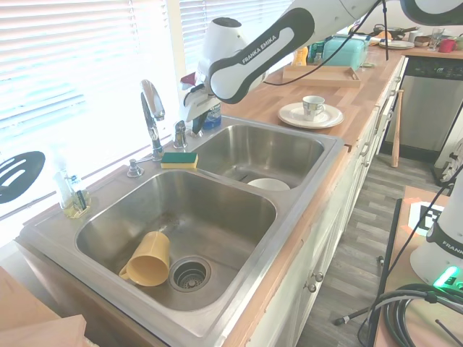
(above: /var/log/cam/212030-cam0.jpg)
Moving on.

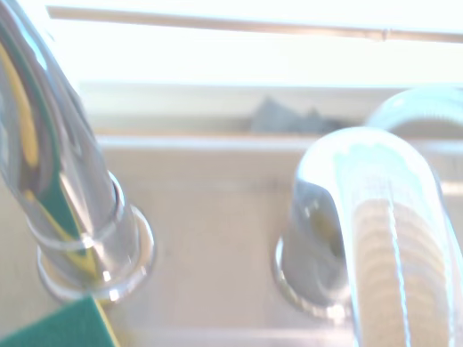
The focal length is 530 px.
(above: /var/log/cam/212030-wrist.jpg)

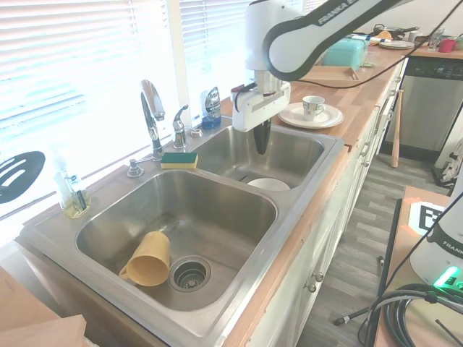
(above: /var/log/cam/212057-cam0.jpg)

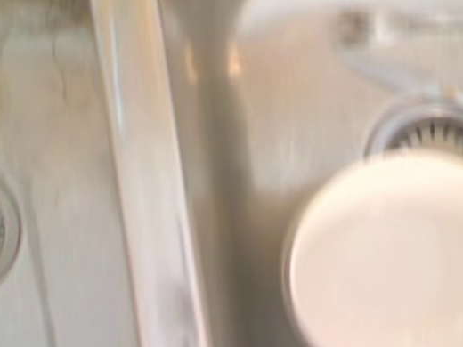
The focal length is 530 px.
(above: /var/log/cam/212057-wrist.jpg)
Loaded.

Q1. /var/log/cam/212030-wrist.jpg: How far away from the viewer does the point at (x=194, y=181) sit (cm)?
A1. 38.1

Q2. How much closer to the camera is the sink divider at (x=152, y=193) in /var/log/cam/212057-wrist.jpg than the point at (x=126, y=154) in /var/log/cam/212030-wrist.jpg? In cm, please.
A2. 16.1

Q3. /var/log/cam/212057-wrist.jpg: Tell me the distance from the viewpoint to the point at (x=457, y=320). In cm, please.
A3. 31.5

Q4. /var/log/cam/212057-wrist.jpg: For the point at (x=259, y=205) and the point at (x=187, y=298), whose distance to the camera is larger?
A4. point at (x=259, y=205)

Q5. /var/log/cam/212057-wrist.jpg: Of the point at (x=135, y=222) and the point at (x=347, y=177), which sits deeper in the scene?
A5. point at (x=347, y=177)

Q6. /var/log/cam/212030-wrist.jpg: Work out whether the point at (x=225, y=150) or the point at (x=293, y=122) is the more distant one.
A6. point at (x=293, y=122)

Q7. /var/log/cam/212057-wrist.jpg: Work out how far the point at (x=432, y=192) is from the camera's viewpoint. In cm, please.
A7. 31.8

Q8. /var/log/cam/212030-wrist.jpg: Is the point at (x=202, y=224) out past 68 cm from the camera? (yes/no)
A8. no

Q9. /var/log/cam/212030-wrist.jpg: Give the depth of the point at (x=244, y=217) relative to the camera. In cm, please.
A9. 37.0

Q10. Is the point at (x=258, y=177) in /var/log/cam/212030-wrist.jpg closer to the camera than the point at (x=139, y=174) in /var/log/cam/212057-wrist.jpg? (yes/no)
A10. no

